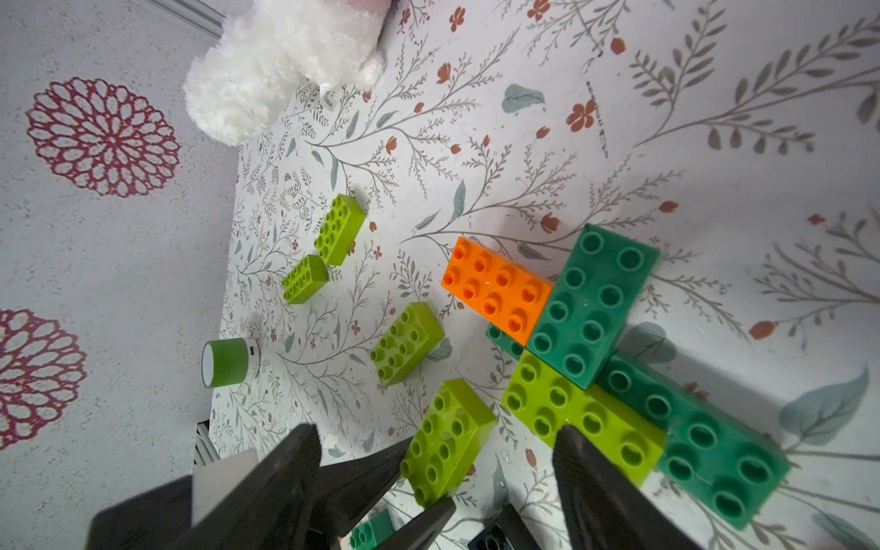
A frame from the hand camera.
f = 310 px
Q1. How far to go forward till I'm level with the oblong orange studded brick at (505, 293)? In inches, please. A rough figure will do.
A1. roughly 3 inches

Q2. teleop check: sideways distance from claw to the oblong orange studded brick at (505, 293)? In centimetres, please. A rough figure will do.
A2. right by 4 centimetres

